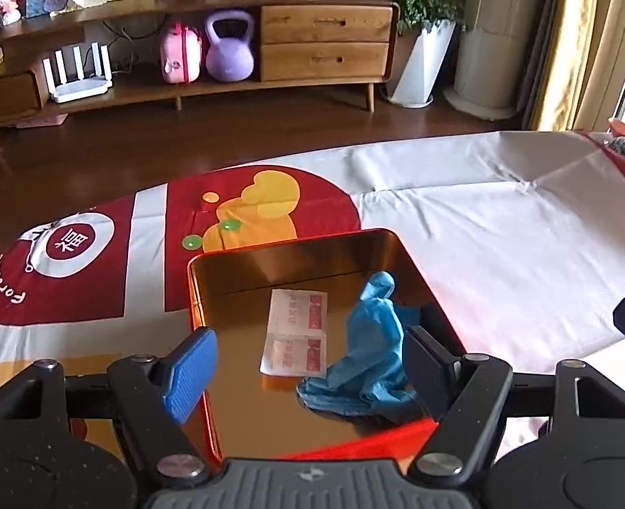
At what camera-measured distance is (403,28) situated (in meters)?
1.469

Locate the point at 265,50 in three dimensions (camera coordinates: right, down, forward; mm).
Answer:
(-166, -721, 1447)

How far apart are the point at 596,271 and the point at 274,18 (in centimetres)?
133.2

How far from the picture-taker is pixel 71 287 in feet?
1.273

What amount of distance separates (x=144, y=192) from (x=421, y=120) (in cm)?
146.4

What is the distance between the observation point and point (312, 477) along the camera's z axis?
0.059 meters

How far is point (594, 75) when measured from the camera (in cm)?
145.7

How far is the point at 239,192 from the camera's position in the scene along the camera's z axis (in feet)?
1.675

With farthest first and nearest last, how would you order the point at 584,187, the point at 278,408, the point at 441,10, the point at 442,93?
the point at 442,93 → the point at 441,10 → the point at 584,187 → the point at 278,408

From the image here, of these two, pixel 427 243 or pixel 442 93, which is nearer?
pixel 427 243

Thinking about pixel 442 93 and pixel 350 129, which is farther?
pixel 442 93

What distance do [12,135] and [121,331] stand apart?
5.572 feet

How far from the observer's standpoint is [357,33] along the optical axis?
147.4 centimetres

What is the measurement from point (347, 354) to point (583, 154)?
1.587ft

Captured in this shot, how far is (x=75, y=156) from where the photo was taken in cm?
141.5

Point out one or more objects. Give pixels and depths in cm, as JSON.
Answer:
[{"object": "crumpled blue glove", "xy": [367, 361], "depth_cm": 30.8}, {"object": "tablecloth", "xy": [520, 238], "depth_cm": 47.8}]

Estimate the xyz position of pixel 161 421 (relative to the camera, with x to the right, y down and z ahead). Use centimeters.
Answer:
(-2.7, 3.0, 7.2)

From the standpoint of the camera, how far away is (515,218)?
0.506m
